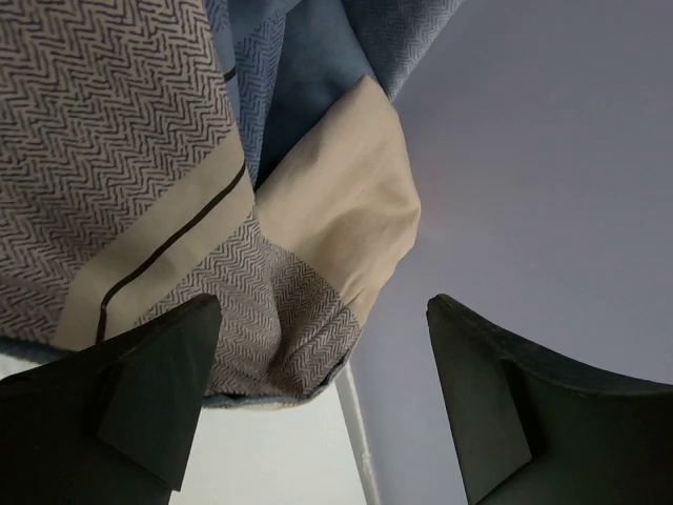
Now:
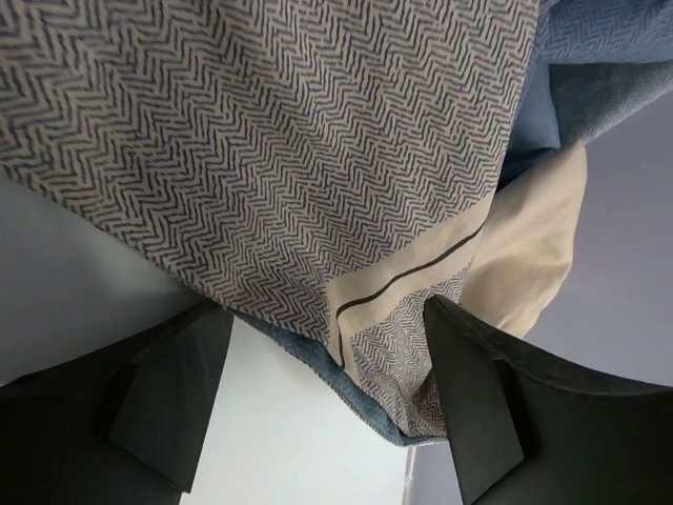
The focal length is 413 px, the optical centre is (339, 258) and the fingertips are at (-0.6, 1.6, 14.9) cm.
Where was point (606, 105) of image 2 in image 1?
[404, 37]
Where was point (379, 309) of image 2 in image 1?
[152, 286]
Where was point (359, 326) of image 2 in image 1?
[138, 308]
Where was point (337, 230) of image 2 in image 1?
[58, 210]
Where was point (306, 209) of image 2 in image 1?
[6, 193]
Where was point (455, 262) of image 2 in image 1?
[222, 221]
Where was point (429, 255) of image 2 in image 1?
[182, 216]
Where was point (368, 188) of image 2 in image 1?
[75, 154]
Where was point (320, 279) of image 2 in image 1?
[59, 271]
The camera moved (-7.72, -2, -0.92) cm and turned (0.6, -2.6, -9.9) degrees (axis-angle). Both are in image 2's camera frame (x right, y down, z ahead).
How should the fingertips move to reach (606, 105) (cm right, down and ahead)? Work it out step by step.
Match in image 1: (404, 37)
Lens distortion: small
Without the rotation = (404, 37) rotated by (-0.6, 2.6, 9.9) degrees = (460, 56)
Parallax in x = 460 - 606 = -146 px
Pixels from centre = 460 - 339 = 121 px
Depth = (focal length * move right - pixels from centre * move ahead) / parallax = (413 * (-7.72) - 121 * (-0.92)) / (-146) = (-3188.36 - (-111.32)) / (-146) = -3077.04 / (-146) = 21.1 cm
Right of the camera ~ 13.8 cm
Down from the camera ~ -7.9 cm
Offset = (right, down, depth) - fingertips = (13.8, -7.9, 21.1) - (-0.6, 1.6, 14.9) = (14.4, -9.5, 6.2) cm
Would closing now pinch that exact spot? no
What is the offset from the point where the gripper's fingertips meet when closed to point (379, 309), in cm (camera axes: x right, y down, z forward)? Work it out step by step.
Match in image 1: (152, 286)
Lens distortion: small
Without the rotation = (152, 286) rotated by (-0.6, 2.6, 9.9) degrees = (172, 259)
Parallax in x = 172 - 379 = -207 px
Pixels from centre = 172 - 339 = -167 px
Depth = (focal length * move right - pixels from centre * move ahead) / parallax = (413 * (-7.72) - (-167) * (-0.92)) / (-207) = (-3188.36 - 153.64) / (-207) = -3342 / (-207) = 16.1 cm
Right of the camera = (x - centre x) * depth / focal length = (379 - 339) * 16.1 / 413 = 1.6 cm
Down from the camera = (y - centre y) * depth / focal length = (309 - 258) * 16.1 / 413 = 2.0 cm
Offset = (right, down, depth) - fingertips = (1.6, 2.0, 16.1) - (-0.6, 1.6, 14.9) = (2.2, 0.4, 1.2) cm
Would closing now pinch that exact spot? maybe
